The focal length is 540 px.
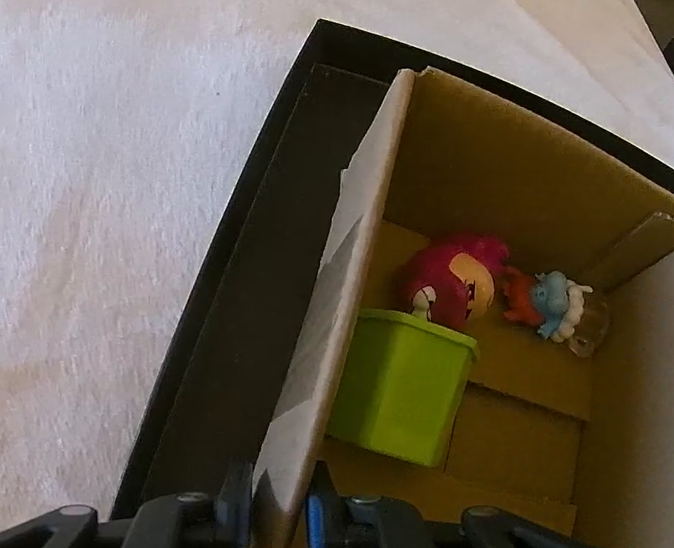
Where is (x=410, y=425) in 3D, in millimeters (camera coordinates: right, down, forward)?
(25, 49, 170)

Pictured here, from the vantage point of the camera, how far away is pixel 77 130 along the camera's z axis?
9.95 inches

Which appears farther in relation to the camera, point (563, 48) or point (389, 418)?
point (563, 48)

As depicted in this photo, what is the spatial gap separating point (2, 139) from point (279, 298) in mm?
174

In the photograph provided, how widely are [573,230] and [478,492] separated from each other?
115 millimetres

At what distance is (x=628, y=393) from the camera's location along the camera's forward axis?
20.8cm

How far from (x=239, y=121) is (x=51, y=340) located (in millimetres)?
147

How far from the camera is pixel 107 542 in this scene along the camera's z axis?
7.9 centimetres

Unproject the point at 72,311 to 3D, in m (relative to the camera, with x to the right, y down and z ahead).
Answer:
(-0.111, 0.014, 0.208)

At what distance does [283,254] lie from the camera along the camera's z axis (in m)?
0.24

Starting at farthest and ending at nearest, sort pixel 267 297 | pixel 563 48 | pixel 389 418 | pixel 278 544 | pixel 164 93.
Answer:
pixel 563 48 → pixel 164 93 → pixel 267 297 → pixel 389 418 → pixel 278 544

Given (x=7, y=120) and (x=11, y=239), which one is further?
(x=7, y=120)

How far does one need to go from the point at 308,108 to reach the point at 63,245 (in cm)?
14.6

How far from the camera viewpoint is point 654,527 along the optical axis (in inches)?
6.29

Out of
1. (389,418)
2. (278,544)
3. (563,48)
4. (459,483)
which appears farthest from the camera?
(563,48)

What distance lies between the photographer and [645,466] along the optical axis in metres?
0.18

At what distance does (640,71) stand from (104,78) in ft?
1.32

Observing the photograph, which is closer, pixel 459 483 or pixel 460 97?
pixel 460 97

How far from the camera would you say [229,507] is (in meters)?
0.10

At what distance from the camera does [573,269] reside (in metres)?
0.23

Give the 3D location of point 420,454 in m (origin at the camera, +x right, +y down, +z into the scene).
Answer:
(0.028, 0.058, 0.169)

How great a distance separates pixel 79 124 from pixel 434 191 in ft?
0.60

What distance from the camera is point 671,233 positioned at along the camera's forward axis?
0.635 feet
